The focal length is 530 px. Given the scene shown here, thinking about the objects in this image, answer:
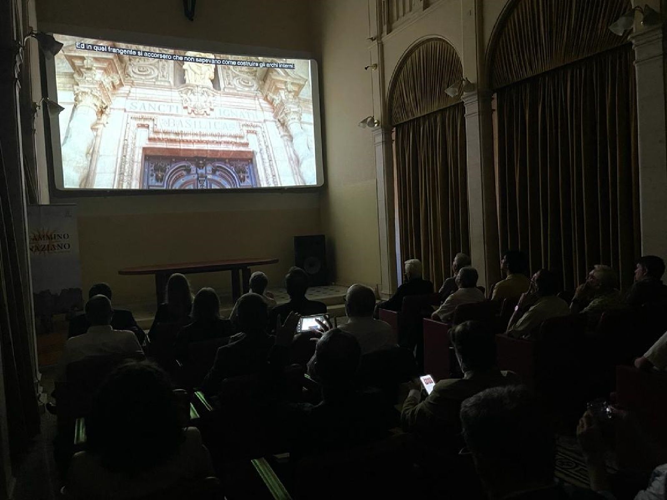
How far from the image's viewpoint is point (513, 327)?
11.8ft

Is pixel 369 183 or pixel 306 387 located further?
pixel 369 183

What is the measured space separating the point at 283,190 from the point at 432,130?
350 cm

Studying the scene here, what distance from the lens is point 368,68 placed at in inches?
344

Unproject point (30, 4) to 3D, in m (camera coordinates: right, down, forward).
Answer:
(-4.15, -3.36, 7.25)

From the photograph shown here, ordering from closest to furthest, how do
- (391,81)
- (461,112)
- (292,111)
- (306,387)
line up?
(306,387), (461,112), (391,81), (292,111)

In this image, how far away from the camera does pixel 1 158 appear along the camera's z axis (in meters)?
3.15

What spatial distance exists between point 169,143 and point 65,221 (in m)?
3.31

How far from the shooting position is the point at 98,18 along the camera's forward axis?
8648 mm

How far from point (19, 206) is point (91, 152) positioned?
4.86 m

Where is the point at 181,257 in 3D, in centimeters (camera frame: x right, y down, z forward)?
(-273, 14, 947)

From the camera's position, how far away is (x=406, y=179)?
8.16m

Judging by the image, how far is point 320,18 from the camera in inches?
398

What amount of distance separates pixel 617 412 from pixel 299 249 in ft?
28.5

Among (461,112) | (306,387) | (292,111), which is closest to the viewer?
(306,387)

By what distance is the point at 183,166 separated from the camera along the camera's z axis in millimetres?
9141

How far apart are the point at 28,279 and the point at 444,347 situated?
129 inches

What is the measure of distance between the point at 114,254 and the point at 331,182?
413 centimetres

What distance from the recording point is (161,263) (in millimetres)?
9273

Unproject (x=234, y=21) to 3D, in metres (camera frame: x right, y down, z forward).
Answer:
(-1.82, -4.23, 9.78)

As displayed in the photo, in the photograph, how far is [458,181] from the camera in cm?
703

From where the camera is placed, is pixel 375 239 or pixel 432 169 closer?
pixel 432 169
